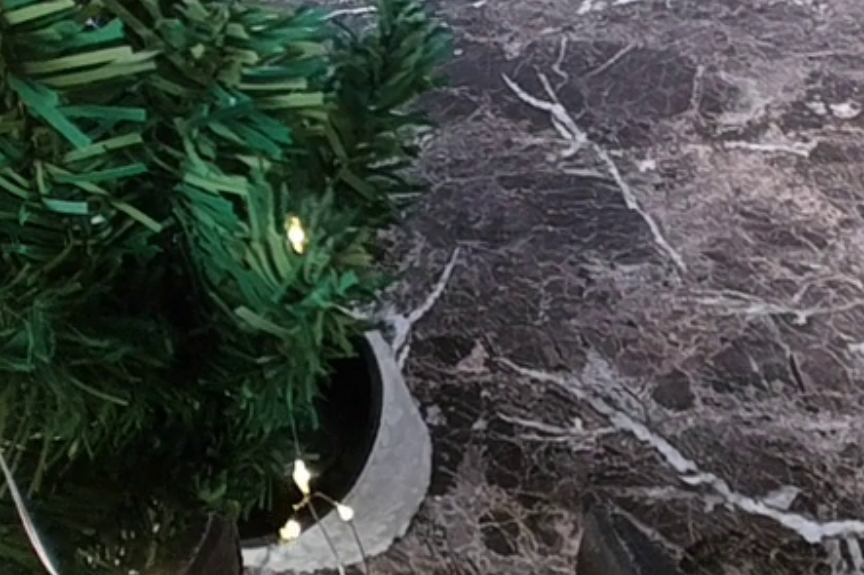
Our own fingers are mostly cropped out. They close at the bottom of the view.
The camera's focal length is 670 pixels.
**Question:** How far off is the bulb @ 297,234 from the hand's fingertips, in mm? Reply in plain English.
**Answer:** The distance from the fingertips to the bulb @ 297,234 is 53 mm.

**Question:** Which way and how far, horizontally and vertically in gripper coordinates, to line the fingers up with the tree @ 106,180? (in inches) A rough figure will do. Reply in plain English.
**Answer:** The in-plane displacement from the gripper axis to the tree @ 106,180 amounts to 2 in to the left and 2 in up.

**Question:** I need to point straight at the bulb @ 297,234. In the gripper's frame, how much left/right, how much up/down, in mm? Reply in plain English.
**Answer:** To center the bulb @ 297,234 on the tool axis, the gripper moves 18 mm to the left and 39 mm up.

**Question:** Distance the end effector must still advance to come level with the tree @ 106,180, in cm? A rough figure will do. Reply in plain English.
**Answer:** The forward offset of the tree @ 106,180 from the gripper's fingertips along the gripper's axis is 3 cm.

